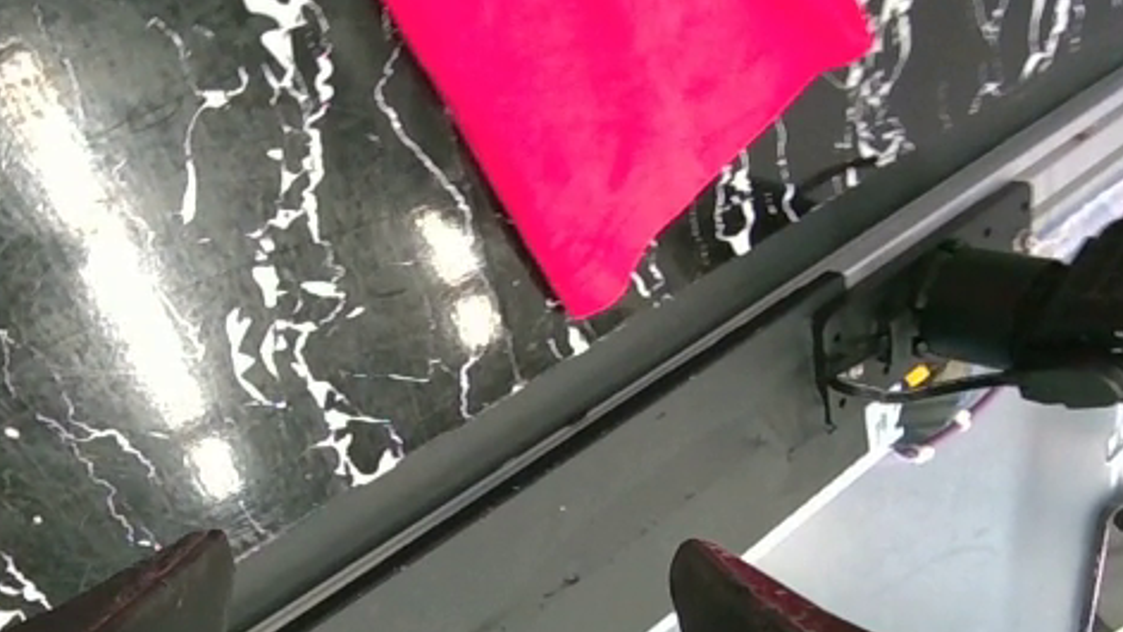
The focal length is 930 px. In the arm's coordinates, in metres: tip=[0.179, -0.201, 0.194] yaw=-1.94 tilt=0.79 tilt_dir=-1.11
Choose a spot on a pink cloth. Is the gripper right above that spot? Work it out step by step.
Pink cloth: at (611, 17)
Where the gripper would land: (125, 346)
Error right in the image ≈ 0.185 m
Error up in the image ≈ 0.108 m
Image right, in the arm's axes = (cos(yaw), sin(yaw)) = (cos(-1.94), sin(-1.94)) = (-0.361, -0.933)
Image up, in the arm's axes = (-sin(yaw), cos(yaw)) = (0.933, -0.361)
Move = error right * image right + error up * image up = 0.185 * (-0.361, -0.933) + 0.108 * (0.933, -0.361) = (0.034, -0.212) m
Goal = tip + move = (0.179, -0.201) + (0.034, -0.212) = (0.213, -0.413) m
Length of the move = sqrt(0.034^2 + (-0.212)^2) = 0.215 m
Lined up (within 0.02 m)? 0.215 >= 0.02, so no
